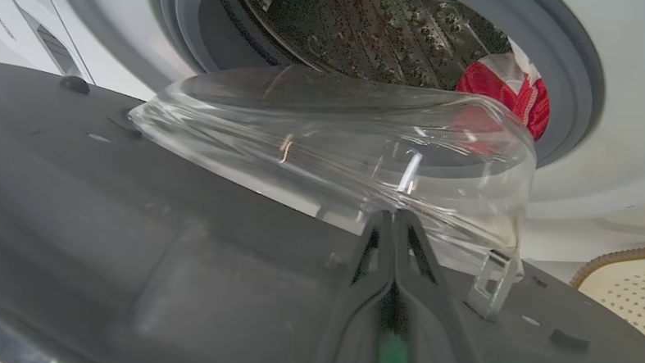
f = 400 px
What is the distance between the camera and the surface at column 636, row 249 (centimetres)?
39.1 cm.
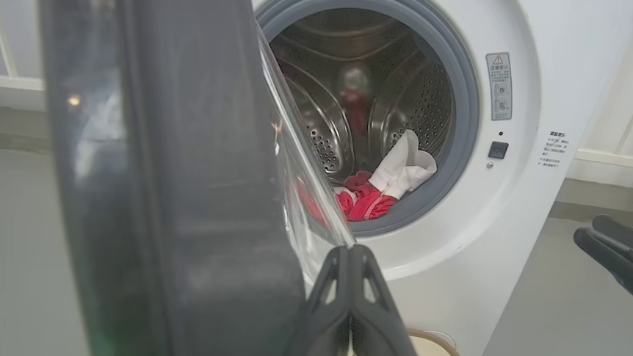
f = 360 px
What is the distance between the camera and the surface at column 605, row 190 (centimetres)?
139.3 cm.
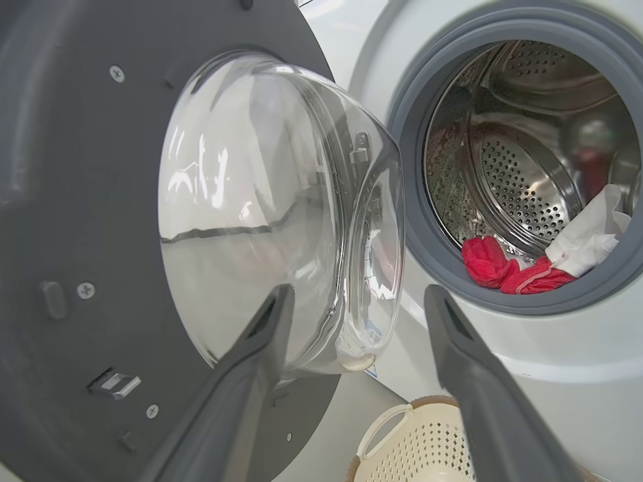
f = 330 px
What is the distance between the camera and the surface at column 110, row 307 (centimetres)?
16.1 cm.
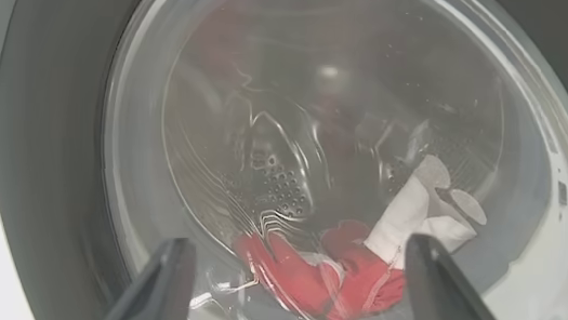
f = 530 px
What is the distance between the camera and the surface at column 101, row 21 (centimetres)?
34.4 cm.
